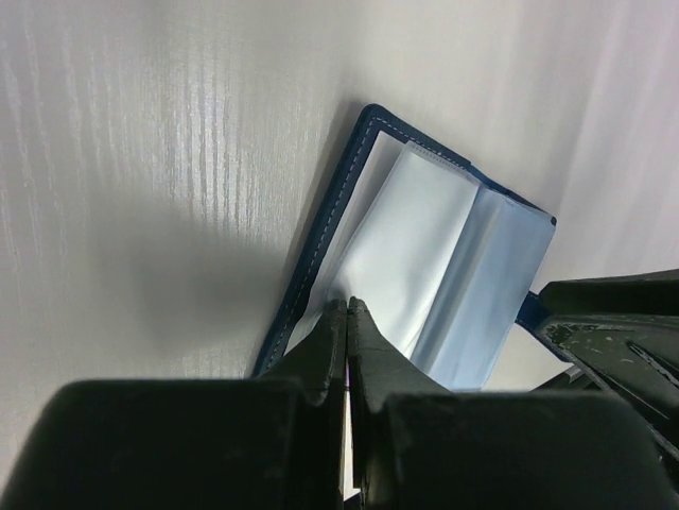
Query: How distant is the holder at (424, 244) from the surface at (607, 98)? Answer in mm.
Result: 162
Query: How distant is the surface at (648, 395) from the surface at (474, 38)? Answer in mm.
Result: 169
Query: How distant is the surface at (24, 142) from the surface at (645, 336)? Answer in mm.
Result: 219
Query: How distant is the surface at (129, 257) from the surface at (414, 97)? Answer in mm.
Result: 104
Query: At what distance from the camera does the surface at (645, 336) appear? Answer in mm.
Result: 172
Query: Of the surface at (474, 38) and the surface at (129, 257), which has the smaller depth?
Result: surface at (129, 257)
Query: Which of these is closer to the viewer: the surface at (24, 142) or the holder at (424, 244)?
Result: surface at (24, 142)
